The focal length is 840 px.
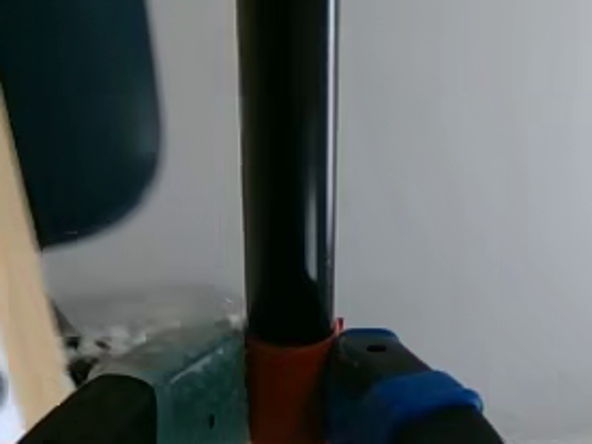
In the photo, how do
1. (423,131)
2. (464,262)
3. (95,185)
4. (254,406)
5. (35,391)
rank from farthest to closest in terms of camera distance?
1. (464,262)
2. (423,131)
3. (95,185)
4. (35,391)
5. (254,406)

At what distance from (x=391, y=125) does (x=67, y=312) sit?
940 mm

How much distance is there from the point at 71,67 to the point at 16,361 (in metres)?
0.216

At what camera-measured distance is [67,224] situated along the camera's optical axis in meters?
0.626

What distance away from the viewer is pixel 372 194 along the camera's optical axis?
1718 mm

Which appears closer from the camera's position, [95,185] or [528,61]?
[95,185]

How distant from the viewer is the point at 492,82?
59.61 inches

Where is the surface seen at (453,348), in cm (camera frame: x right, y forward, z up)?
(40.5, 211.7, -32.4)

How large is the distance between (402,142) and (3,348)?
3.865 ft

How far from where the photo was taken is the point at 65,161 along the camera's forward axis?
2.053 feet

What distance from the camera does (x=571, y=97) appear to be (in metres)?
1.532

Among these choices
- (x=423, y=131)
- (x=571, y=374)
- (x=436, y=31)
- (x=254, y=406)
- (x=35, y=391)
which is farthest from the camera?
(x=571, y=374)

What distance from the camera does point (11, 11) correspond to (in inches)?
24.35

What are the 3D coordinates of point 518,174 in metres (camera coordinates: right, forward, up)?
(0.444, 1.673, 0.094)

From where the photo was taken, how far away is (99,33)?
2.087 ft

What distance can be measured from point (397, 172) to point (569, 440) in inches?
51.13

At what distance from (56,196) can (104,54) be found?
0.354 feet

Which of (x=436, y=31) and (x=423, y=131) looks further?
(x=423, y=131)

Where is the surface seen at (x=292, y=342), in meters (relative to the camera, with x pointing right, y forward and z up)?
(0.000, 0.120, -0.017)

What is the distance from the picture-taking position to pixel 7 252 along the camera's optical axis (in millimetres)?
558

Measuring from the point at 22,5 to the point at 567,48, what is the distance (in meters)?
1.073

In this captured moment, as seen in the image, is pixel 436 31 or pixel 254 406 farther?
pixel 436 31

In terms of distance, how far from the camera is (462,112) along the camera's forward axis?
5.133 ft
